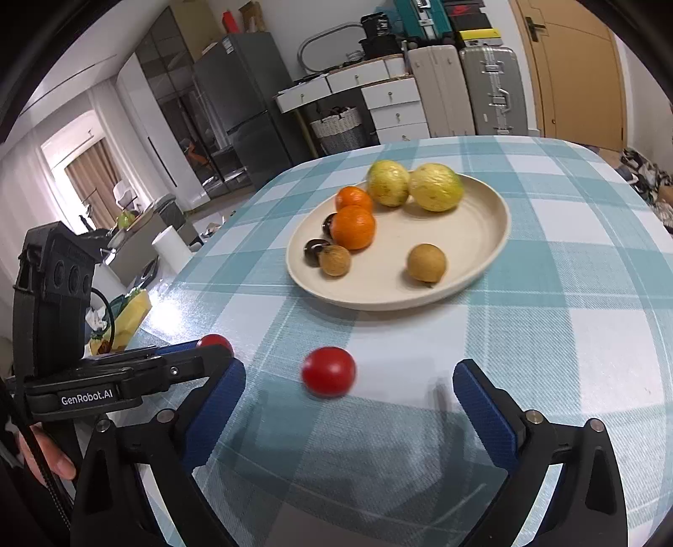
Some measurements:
1. For the dark fruit at (314, 248) to end up at the teal checked cloth at (566, 323), does it shift right or left?
right
2. Going by the image alone, is the teal checked cloth at (566, 323) on the right or the left of the red tomato at (328, 369)?
right
3. Image-space vertical direction needed to move the red tomato at (328, 369) onto the plate at (473, 232): up or down?
up
4. Should the plate at (473, 232) be moved right or left so that it lands in the horizontal middle of the photo?
left
